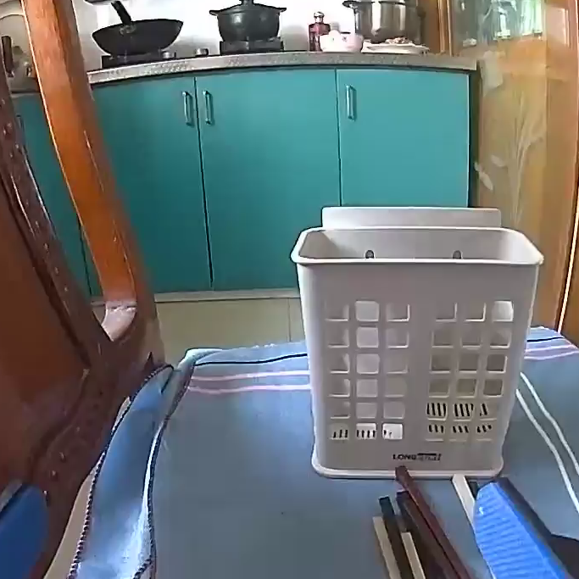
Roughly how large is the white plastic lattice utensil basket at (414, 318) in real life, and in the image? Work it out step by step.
Physical size: about 17.1 cm
Opposite edges: (416, 226), (419, 473)
Size in pixels = sqrt((419 - 416)^2 + (473 - 226)^2) = 247 px
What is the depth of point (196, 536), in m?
0.307
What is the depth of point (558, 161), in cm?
100.3
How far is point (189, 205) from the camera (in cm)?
160.1
